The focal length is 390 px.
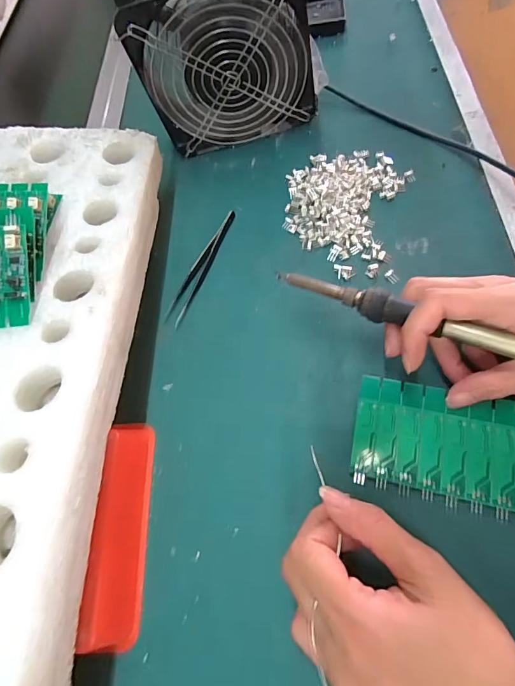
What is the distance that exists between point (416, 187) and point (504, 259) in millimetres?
98

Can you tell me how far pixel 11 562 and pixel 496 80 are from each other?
2039 millimetres

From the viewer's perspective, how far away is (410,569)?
0.202 metres

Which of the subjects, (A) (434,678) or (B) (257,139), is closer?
(A) (434,678)

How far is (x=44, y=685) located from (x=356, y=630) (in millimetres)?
139

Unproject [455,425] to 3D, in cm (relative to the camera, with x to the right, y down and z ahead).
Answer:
(12.9, 4.9, 26.0)

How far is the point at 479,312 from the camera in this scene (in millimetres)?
220

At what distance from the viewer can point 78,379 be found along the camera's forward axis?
23.9 cm

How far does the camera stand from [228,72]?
12.28 inches

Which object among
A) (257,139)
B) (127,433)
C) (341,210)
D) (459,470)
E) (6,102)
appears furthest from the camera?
(6,102)

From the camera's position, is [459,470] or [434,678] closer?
[434,678]

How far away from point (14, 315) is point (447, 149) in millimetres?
373

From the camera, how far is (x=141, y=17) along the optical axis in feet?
0.871

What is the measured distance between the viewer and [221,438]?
0.989 ft

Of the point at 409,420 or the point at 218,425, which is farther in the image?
the point at 218,425

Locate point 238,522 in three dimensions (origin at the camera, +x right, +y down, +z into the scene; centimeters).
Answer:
(-1.1, 11.3, 28.3)

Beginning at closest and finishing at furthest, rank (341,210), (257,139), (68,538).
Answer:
(68,538) < (341,210) < (257,139)

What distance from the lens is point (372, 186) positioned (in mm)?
335

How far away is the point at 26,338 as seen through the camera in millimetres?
246

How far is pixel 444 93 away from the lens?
1.172 feet

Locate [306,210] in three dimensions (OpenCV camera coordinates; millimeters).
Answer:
(46, -123, 339)

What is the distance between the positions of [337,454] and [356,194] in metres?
0.216

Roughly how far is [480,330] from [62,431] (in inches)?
9.54
